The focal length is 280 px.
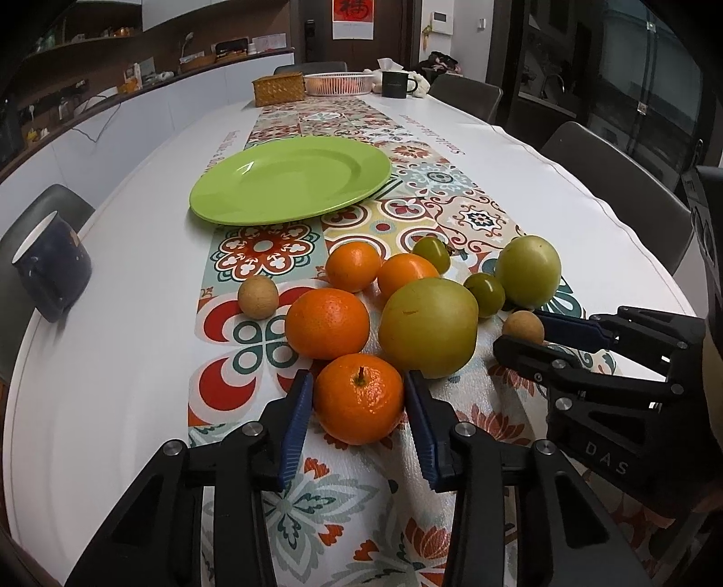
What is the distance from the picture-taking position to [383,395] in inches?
4.14

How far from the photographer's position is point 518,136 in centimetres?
156.3

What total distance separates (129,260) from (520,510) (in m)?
0.338

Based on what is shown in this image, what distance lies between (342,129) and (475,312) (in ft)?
1.449

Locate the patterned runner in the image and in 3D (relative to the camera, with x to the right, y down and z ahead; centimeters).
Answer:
(452, 189), at (10.5, -13.1, 27.8)

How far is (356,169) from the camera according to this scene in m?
0.280

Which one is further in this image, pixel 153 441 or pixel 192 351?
pixel 192 351

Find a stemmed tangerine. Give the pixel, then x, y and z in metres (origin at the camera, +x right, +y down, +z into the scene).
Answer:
(358,398), at (0.000, 0.035, 0.102)

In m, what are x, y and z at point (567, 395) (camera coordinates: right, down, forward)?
(0.083, 0.035, 0.083)

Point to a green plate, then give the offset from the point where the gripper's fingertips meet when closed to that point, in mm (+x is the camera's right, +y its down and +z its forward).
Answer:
(289, 180), offset (-75, -173, 145)

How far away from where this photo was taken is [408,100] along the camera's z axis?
701 millimetres

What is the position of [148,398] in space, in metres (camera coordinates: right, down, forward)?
(-0.129, 0.056, 0.128)

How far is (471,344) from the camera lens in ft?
0.398

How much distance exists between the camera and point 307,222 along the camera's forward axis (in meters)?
0.231

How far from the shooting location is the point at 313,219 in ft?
0.768

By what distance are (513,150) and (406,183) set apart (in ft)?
1.118

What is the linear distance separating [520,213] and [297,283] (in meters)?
0.249

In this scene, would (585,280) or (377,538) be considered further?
(585,280)

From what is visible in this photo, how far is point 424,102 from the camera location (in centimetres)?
69.6

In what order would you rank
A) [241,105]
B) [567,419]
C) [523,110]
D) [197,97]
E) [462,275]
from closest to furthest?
1. [567,419]
2. [462,275]
3. [241,105]
4. [197,97]
5. [523,110]
